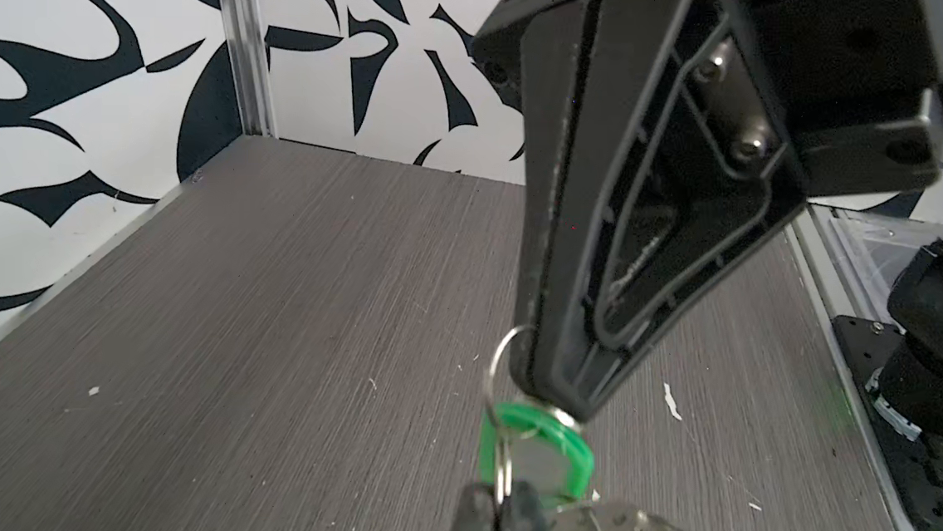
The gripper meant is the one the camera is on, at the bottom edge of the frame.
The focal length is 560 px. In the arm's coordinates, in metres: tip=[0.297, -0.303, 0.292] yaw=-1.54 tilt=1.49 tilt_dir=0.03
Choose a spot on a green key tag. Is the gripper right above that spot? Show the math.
Green key tag: pixel (554, 459)
Spot straight below the gripper: (489, 523)
Offset right in the image ≈ 0.012 m
Offset up in the image ≈ 0.012 m
Image right, in the arm's axes = (cos(yaw), sin(yaw)) = (cos(-1.54), sin(-1.54)) = (0.031, -1.000)
Image up, in the arm's axes = (-sin(yaw), cos(yaw)) = (1.000, 0.031)
Move = offset right × image right + offset up × image up = 0.012 × (0.031, -1.000) + 0.012 × (1.000, 0.031) = (0.012, -0.012) m
Target = tip + move = (0.297, -0.303) + (0.012, -0.012) = (0.309, -0.315) m
Distance to move = √(0.012² + (-0.012)²) = 0.017 m
Lined up (within 0.02 m)? 0.017 < 0.02, so yes
